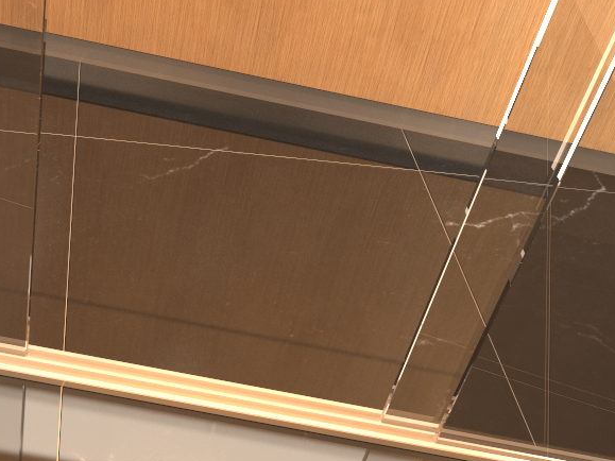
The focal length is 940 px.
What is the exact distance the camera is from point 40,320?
6.49ft

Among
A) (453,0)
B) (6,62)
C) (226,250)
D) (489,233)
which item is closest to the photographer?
(6,62)

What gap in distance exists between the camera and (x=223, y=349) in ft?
6.67

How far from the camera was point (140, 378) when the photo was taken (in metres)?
1.89

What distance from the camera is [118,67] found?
113 inches

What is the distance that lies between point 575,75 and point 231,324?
0.97 m

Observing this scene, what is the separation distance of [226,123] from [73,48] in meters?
0.53

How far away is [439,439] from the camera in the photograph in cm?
193

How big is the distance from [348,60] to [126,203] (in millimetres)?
837

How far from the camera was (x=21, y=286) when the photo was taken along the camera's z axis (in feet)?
5.75

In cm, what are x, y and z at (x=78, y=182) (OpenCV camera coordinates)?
(-59, -12, 239)

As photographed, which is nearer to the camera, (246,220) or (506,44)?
(246,220)

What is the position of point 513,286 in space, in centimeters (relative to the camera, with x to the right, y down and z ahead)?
(36, 10, 168)

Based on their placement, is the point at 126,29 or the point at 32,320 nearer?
the point at 32,320

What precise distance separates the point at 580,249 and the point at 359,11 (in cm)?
130

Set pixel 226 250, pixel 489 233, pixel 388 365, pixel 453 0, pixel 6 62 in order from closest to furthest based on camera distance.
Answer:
pixel 6 62
pixel 489 233
pixel 388 365
pixel 226 250
pixel 453 0

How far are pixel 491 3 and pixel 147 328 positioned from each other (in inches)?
54.0

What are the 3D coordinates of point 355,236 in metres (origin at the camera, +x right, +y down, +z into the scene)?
(0.12, 0.02, 2.48)

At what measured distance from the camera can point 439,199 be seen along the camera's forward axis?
271cm

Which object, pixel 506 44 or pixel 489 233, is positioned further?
pixel 506 44

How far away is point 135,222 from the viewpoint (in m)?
2.31

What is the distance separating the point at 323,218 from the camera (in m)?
2.51

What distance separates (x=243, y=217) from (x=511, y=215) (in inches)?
37.6
